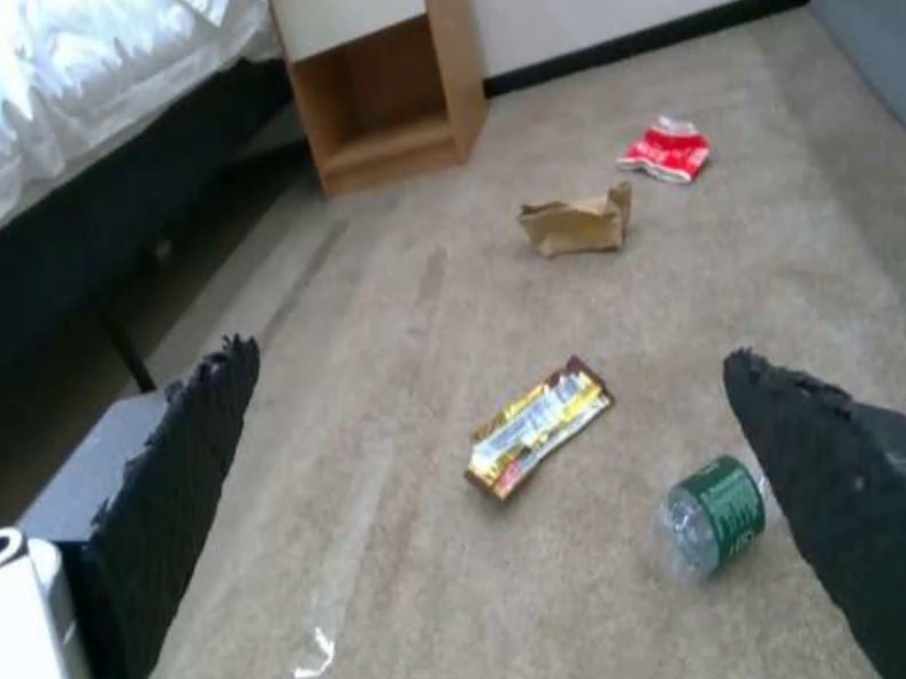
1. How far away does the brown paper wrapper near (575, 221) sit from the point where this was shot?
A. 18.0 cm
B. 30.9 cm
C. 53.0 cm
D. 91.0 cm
D.
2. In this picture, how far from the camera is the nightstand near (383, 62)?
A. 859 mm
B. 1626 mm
B.
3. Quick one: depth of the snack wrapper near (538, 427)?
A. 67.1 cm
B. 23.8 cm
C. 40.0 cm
A.
